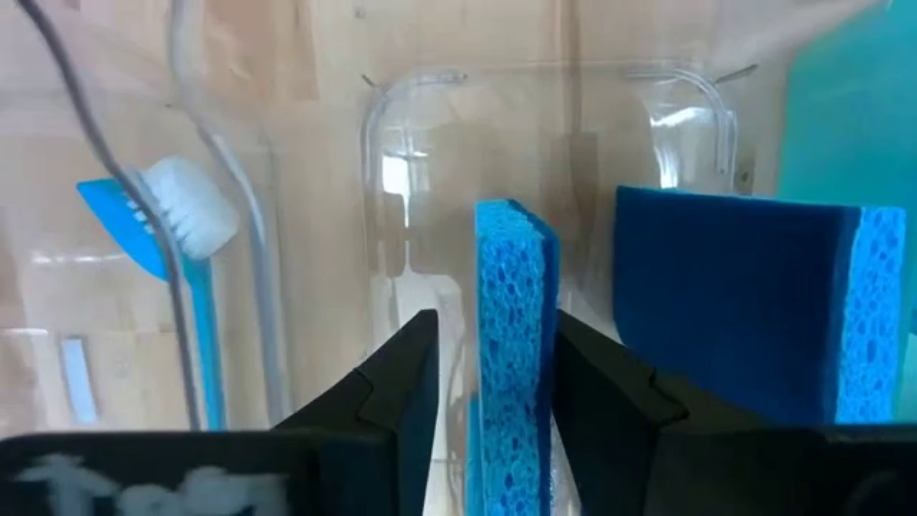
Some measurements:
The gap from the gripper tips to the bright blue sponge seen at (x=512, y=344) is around 0.021 metres.
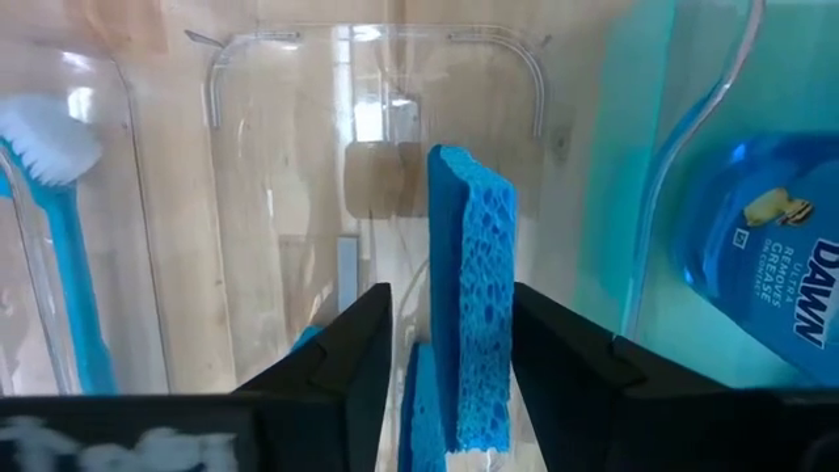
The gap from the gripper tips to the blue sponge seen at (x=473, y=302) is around 0.022 metres.
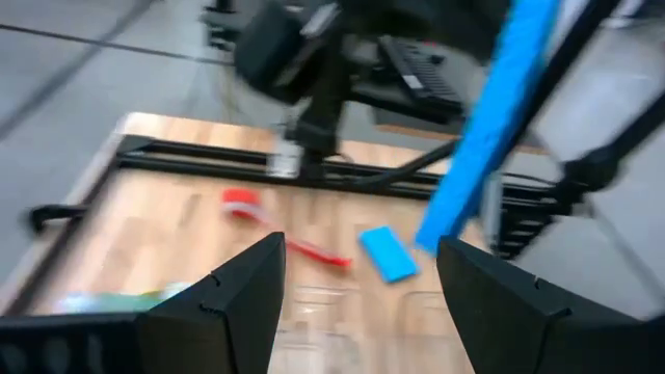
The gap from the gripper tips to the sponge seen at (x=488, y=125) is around 0.064 metres.
